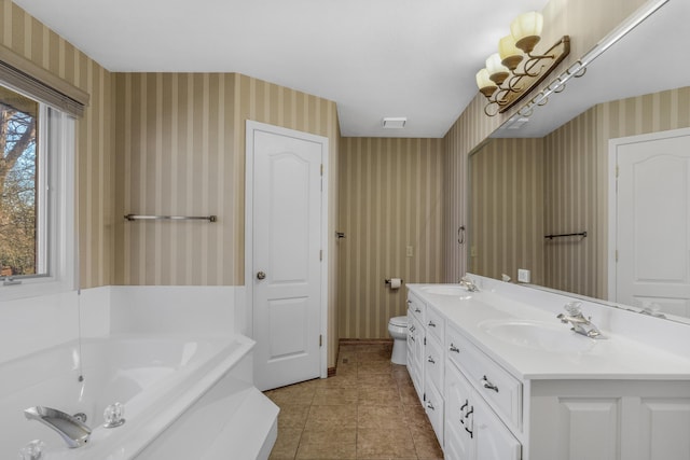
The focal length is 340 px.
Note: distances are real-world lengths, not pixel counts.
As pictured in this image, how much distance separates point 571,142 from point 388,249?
8.01ft

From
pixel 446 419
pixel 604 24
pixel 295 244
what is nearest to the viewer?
pixel 604 24

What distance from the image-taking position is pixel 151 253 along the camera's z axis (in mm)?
2424

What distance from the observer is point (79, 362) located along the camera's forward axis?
1.92 m

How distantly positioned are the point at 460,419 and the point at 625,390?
69 cm

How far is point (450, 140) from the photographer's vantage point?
357cm

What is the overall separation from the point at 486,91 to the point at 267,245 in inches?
71.7

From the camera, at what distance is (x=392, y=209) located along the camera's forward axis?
385 centimetres

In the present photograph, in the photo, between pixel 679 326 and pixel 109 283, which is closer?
pixel 679 326

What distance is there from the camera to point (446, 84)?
253 centimetres

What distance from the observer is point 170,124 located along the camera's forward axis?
95.5 inches

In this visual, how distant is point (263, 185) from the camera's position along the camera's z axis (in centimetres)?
257

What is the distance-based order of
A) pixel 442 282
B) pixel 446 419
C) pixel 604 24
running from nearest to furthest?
pixel 604 24, pixel 446 419, pixel 442 282

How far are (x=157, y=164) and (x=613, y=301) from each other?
107 inches

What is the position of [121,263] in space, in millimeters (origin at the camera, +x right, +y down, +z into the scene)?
(-1592, 238, 2424)

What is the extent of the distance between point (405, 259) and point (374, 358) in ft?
3.68

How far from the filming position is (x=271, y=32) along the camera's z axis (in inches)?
77.0

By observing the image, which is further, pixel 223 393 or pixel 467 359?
pixel 223 393

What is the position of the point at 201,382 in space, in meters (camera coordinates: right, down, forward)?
(-0.64, 0.68, 1.51)

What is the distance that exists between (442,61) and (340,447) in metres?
2.42

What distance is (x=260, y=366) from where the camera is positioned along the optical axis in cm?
256

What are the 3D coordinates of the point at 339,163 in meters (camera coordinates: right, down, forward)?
(-0.06, -0.71, 3.60)

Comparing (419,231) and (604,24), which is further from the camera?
(419,231)
